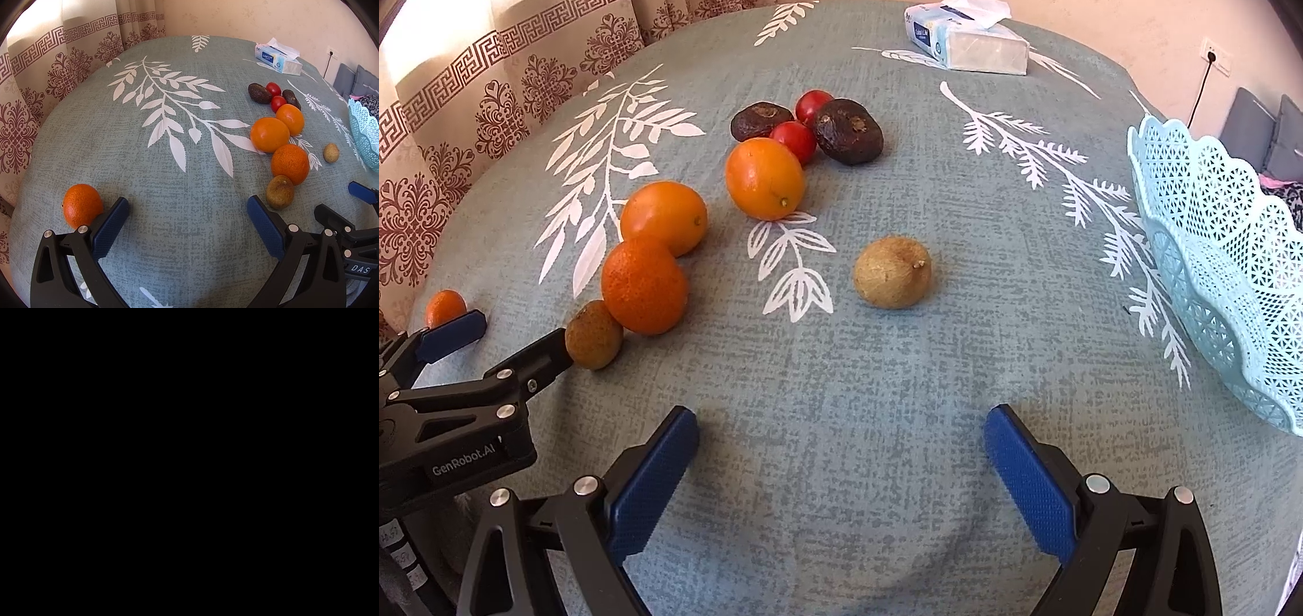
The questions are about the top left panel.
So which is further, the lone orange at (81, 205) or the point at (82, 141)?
The point at (82, 141) is further away.
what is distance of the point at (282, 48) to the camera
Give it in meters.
Approximately 0.266m.
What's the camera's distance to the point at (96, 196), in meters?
0.092m.
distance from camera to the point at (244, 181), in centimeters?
Somewhere near 12.2cm.
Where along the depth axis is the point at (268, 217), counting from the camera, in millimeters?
Estimated at 75mm.
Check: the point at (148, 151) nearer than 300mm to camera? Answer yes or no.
yes
